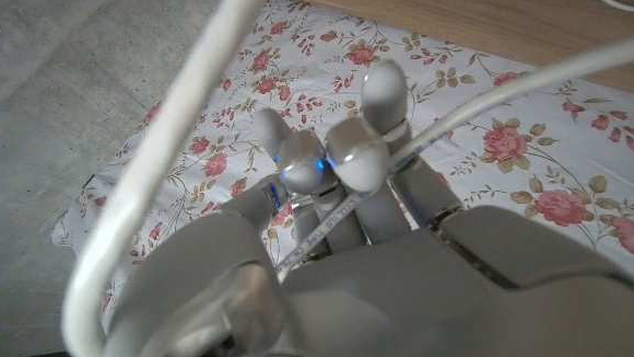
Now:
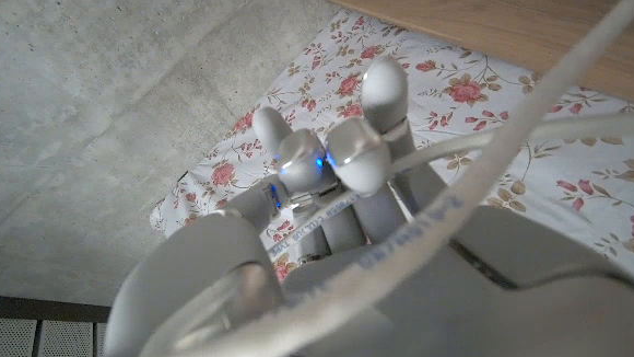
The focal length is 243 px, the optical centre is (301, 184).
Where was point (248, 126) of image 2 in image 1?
[161, 116]
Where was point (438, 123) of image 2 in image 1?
[343, 85]
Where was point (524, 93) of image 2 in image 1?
[406, 51]
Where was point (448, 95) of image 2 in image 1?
[349, 60]
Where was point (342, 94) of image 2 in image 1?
[256, 70]
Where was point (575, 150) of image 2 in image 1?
[445, 92]
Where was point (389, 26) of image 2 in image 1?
[294, 2]
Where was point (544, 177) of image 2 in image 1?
[425, 118]
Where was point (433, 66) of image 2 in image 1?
[335, 35]
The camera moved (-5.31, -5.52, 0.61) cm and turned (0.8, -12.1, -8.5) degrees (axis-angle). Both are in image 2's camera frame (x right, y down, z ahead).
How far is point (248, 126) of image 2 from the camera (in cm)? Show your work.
Match in image 1: (161, 116)
Lens distortion: small
Corrected for the turn = (161, 116) rotated by (-0.8, 12.1, 8.5) degrees = (233, 111)
Disparity in x = 233 − 248 = -15 px
Pixels from centre = 233 − 301 = -68 px
Depth = (focal length × move right − pixels from centre × move ahead) / disparity = (243 × (-5.31) − (-68) × 0.61) / (-15) = (-1290.33 − (-41.48)) / (-15) = -1248.85 / (-15) = 83.3 cm
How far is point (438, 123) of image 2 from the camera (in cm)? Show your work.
Match in image 1: (343, 85)
Lens distortion: small, but non-square pixels can throw off triangulation
Depth by eye ≈ 51.2 cm
